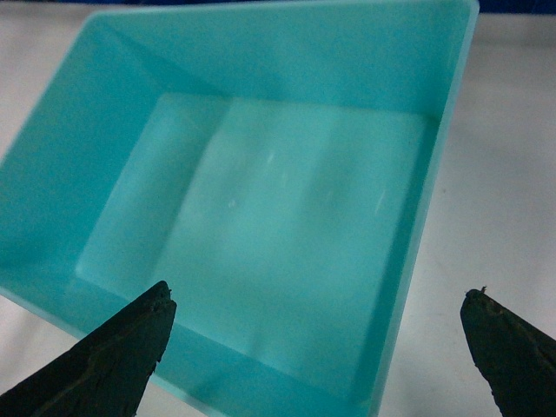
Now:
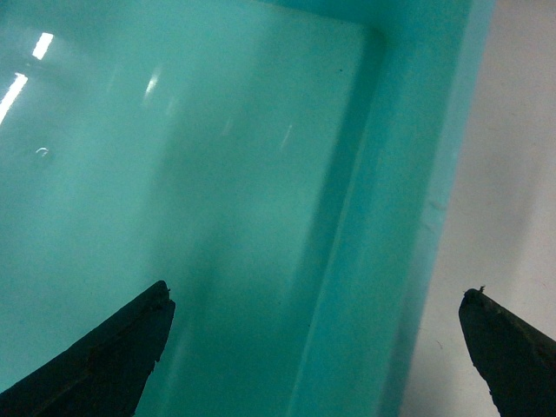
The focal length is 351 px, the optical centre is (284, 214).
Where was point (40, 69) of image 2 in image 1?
[229, 161]
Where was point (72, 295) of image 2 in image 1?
[246, 288]
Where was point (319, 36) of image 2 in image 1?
[394, 126]
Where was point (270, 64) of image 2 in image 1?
[363, 145]
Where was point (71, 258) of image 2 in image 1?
[245, 266]
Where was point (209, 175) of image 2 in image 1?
[326, 214]
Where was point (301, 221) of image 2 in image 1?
[386, 240]
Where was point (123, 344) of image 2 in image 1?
on the gripper
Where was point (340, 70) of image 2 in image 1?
[409, 145]
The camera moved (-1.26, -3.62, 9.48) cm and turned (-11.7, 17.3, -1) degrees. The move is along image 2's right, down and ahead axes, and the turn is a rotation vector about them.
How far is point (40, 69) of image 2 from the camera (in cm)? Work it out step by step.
Same point in image 1: (229, 161)
Lens distortion: small
Corrected for the turn = (229, 161) rotated by (11.7, -17.3, 1) degrees = (106, 72)
Parallax in x = 106 - 40 = 66 px
Pixels from centre = 106 - 284 = -178 px
Depth = (focal length * move right - pixels from centre * move ahead) / parallax = (351 * (-1.26) - (-178) * 9.48) / 66 = (-442.26 - (-1687.44)) / 66 = 1245.18 / 66 = 18.9 cm
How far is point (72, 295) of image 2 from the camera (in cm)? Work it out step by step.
Same point in image 1: (246, 288)
Lens distortion: small
Corrected for the turn = (246, 288) rotated by (11.7, -17.3, 1) degrees = (133, 216)
Parallax in y = 216 - 295 = -79 px
Pixels from centre = 216 - 214 = 2 px
Depth = (focal length * move down - pixels from centre * move ahead) / parallax = (351 * (-3.62) - 2 * 9.48) / (-79) = (-1270.62 - 18.96) / (-79) = -1289.58 / (-79) = 16.3 cm
